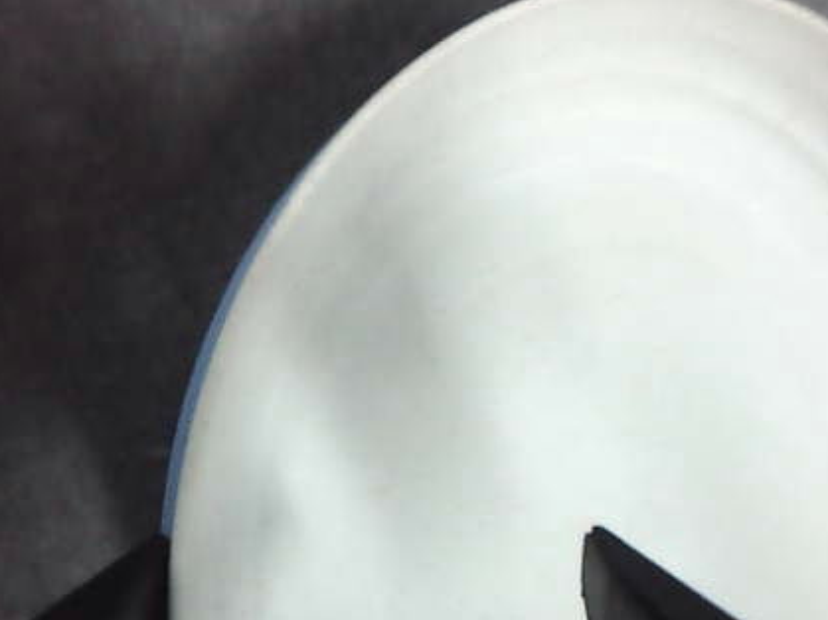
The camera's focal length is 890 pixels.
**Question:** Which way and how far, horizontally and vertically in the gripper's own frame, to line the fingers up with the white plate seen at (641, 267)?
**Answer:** Right 0.050 m, then up 0.023 m

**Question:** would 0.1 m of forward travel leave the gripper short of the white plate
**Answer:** No

